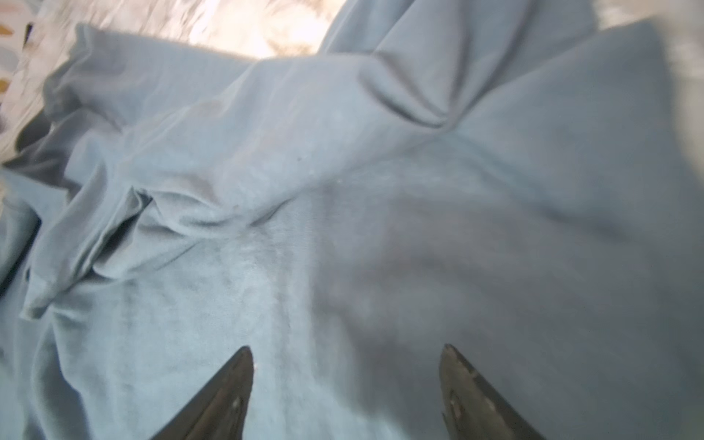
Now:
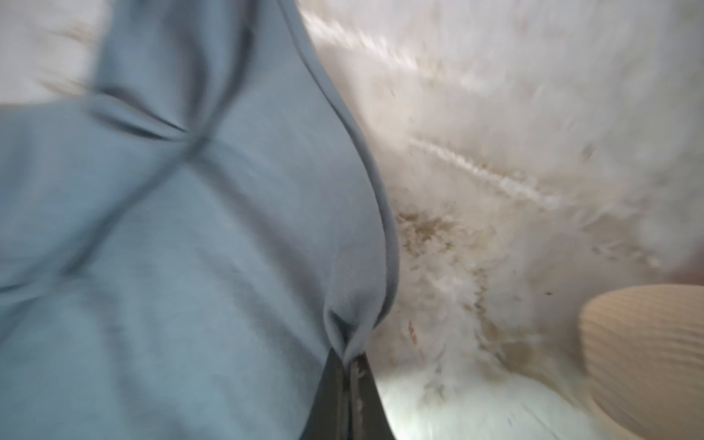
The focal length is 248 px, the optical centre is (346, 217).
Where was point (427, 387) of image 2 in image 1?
out of view
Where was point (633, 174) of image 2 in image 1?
out of view
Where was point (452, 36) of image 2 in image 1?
out of view
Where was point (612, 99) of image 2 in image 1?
out of view
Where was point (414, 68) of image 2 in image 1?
out of view
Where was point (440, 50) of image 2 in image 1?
out of view
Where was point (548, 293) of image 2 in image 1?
out of view
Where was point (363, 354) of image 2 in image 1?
on the gripper
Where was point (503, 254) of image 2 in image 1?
out of view
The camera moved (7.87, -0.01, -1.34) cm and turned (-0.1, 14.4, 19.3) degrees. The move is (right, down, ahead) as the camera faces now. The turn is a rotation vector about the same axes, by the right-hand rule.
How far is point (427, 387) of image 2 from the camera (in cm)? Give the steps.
In image 1: out of view, so can't triangulate
Depth: about 10.8 cm
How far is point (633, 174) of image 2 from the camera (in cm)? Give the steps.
In image 1: out of view, so can't triangulate
Depth: about 10.3 cm
